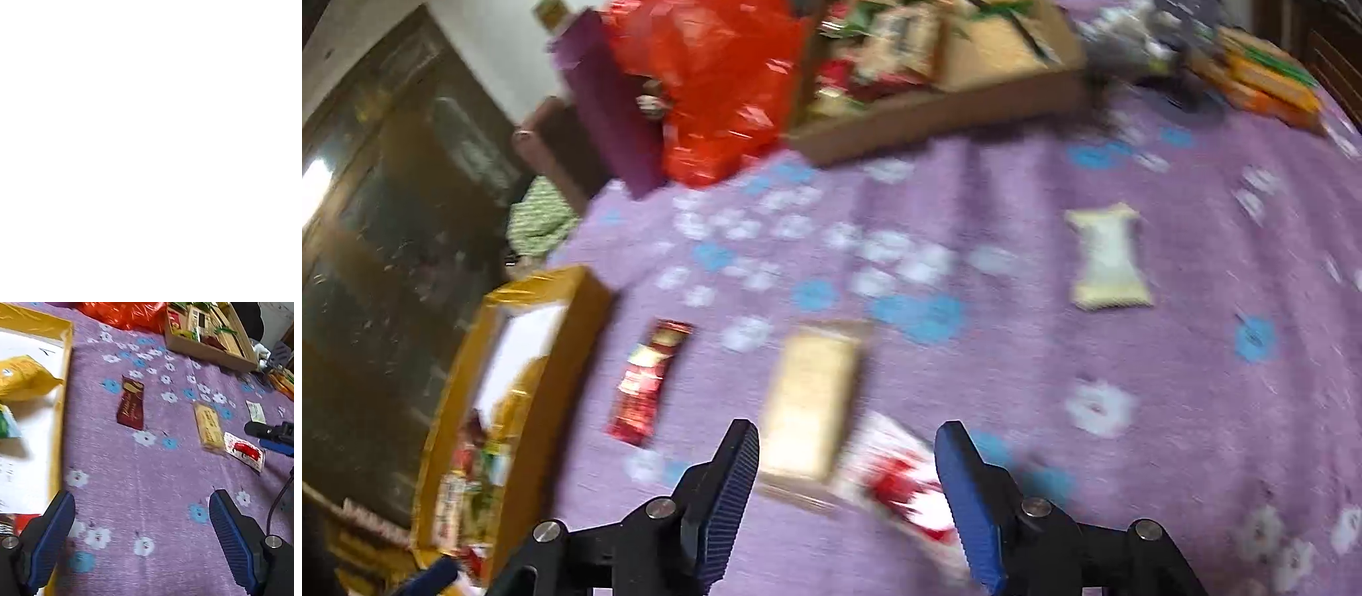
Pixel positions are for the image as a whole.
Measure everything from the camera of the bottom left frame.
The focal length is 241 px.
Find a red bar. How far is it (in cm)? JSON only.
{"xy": [131, 408], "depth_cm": 28.3}
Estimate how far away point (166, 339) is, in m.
0.43
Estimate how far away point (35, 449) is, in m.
0.19
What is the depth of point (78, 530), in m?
0.17
